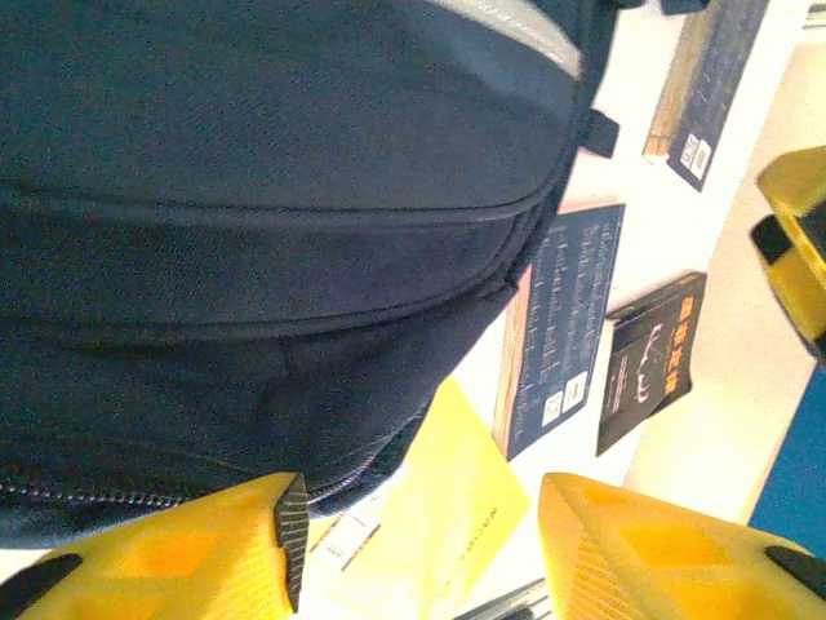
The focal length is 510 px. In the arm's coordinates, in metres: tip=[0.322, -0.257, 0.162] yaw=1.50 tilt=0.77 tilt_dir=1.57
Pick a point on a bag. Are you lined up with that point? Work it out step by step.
Bag: at (276, 207)
Spot straight below the gripper: (178, 316)
Error right in the picture ~ 0.009 m
Error up in the picture ~ 0.046 m
Picture right, in the arm's axes = (cos(yaw), sin(yaw)) = (cos(1.50), sin(1.50)) = (0.071, 0.997)
Picture up, in the arm's axes = (-sin(yaw), cos(yaw)) = (-0.997, 0.071)
Move = error right * picture right + error up * picture up = 0.009 * (0.071, 0.997) + 0.046 * (-0.997, 0.071) = (-0.045, 0.012) m
New position = tip + move = (0.322, -0.257) + (-0.045, 0.012) = (0.277, -0.245) m
Distance to move = sqrt((-0.045)**2 + 0.012**2) = 0.047 m
Lined up (within 0.02 m)? 0.047 >= 0.02, so no
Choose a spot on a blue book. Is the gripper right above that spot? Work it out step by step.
Blue book: at (555, 319)
Spot straight below the gripper: (178, 316)
Error right in the picture ~ 0.257 m
Error up in the picture ~ -0.084 m
Picture right, in the arm's axes = (cos(yaw), sin(yaw)) = (cos(1.50), sin(1.50)) = (0.071, 0.997)
Picture up, in the arm's axes = (-sin(yaw), cos(yaw)) = (-0.997, 0.071)
Move = error right * picture right + error up * picture up = 0.257 * (0.071, 0.997) + (-0.084) * (-0.997, 0.071) = (0.102, 0.250) m
New position = tip + move = (0.322, -0.257) + (0.102, 0.250) = (0.424, -0.007) m
Distance to move = sqrt(0.102**2 + 0.250**2) = 0.270 m
Lined up (within 0.02 m)? 0.270 >= 0.02, so no
